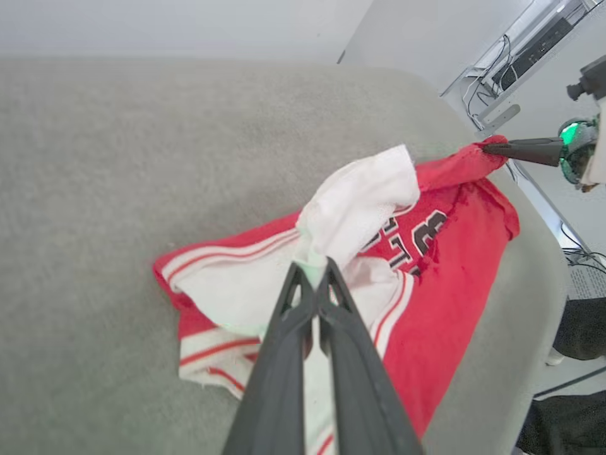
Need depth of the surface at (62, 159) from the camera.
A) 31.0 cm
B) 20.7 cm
B
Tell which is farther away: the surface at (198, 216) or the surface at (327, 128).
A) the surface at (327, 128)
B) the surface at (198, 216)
A
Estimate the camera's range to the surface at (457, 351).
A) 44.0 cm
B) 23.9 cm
B
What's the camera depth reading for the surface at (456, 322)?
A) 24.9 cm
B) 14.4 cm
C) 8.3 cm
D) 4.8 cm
A
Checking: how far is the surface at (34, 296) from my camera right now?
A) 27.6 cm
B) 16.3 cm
B
